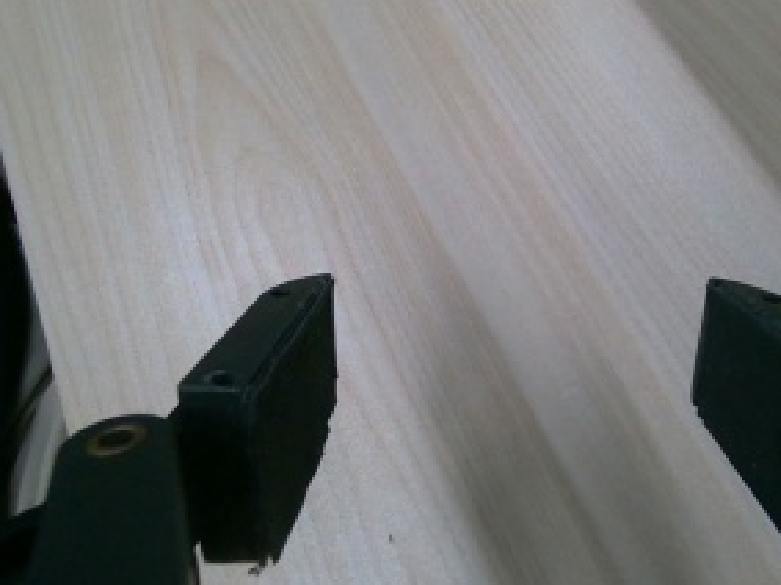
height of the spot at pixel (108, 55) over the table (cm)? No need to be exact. Its height is 0 cm.
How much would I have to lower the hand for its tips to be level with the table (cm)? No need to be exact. I'd estimate 3 cm.
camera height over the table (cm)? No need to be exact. The camera is at 14 cm.
